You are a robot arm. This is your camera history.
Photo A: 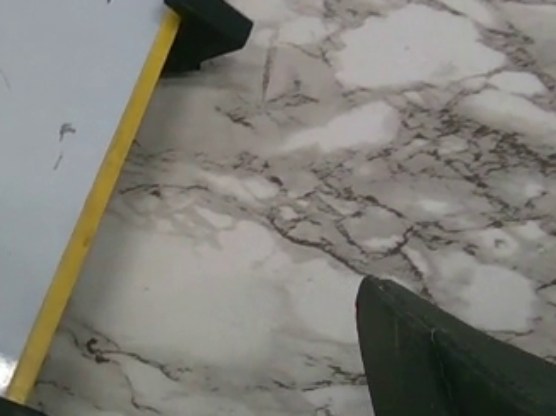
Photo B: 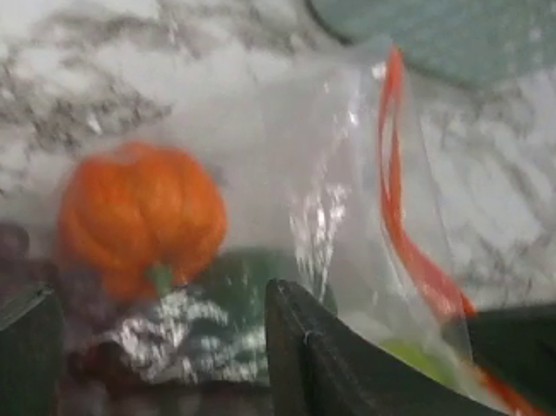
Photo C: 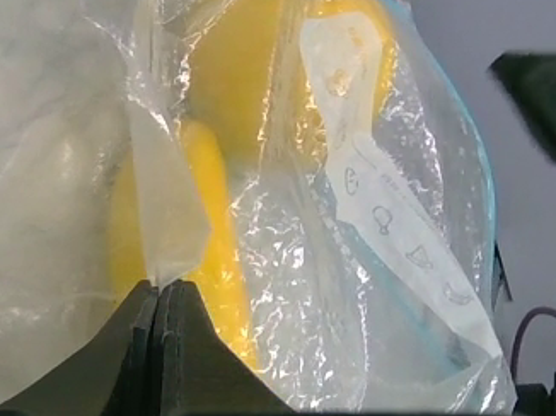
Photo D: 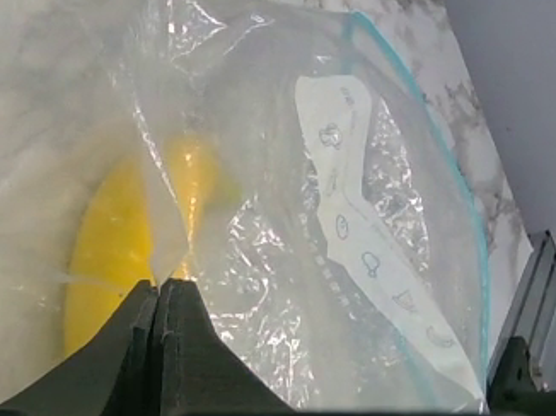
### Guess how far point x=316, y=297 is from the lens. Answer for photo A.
Maybe 20.4 centimetres.

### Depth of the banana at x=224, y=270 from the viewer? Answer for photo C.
About 17.2 centimetres from the camera.

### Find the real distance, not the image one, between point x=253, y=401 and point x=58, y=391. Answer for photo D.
Roughly 2.5 centimetres in a straight line.

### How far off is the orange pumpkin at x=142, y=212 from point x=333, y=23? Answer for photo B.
Roughly 27.5 centimetres in a straight line.

